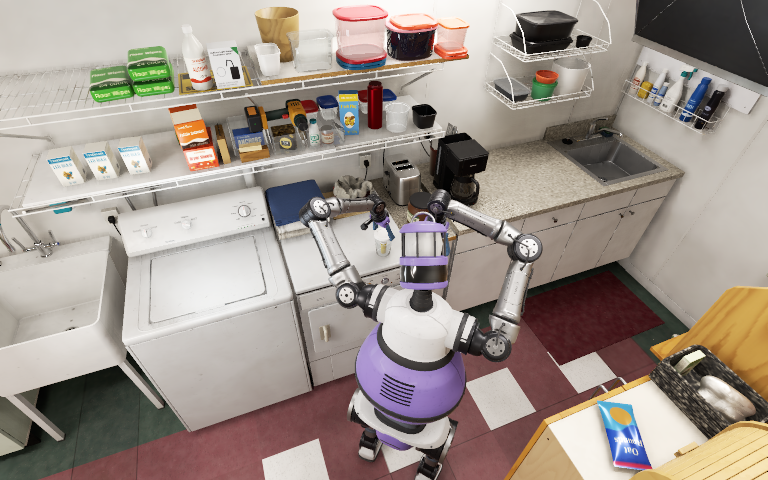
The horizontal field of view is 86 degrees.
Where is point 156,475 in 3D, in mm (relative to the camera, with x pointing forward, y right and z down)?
(2112, -1167, 1208)

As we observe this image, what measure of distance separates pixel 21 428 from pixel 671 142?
13.317ft

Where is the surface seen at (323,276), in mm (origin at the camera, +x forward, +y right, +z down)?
(1905, -280, 169)

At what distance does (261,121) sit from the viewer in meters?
1.748

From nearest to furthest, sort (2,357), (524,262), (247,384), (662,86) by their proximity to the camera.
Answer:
(524,262)
(2,357)
(247,384)
(662,86)

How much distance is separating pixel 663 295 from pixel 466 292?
152.0cm

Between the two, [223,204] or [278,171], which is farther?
[278,171]

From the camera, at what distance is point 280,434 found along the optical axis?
227.2 cm

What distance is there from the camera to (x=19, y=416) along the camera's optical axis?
2.100 m

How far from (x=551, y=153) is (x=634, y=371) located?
148.6 centimetres

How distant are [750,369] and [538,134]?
1899 millimetres

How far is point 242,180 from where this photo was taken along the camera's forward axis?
224.2 centimetres

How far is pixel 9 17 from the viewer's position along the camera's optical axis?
1479 millimetres

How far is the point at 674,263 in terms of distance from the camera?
283.3 centimetres

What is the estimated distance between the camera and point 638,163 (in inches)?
109.25

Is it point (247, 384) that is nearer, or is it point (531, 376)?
point (247, 384)

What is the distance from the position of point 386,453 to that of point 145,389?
1334 millimetres

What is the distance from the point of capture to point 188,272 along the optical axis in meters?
1.901

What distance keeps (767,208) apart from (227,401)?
3094mm

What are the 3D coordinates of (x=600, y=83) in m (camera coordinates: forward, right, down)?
(2.743, 1.442, -1.042)

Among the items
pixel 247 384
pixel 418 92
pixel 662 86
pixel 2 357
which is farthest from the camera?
pixel 662 86

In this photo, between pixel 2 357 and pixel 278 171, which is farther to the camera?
pixel 278 171

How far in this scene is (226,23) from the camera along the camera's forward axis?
1.736m
